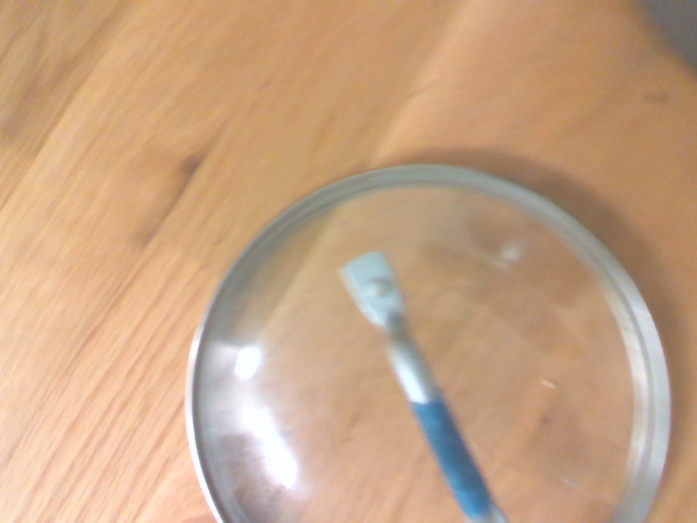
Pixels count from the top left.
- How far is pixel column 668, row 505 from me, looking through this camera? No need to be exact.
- 23cm.
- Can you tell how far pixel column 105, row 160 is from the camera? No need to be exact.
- 24cm.
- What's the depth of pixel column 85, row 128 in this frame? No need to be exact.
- 24cm.
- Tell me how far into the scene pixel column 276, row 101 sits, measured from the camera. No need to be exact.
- 24cm.
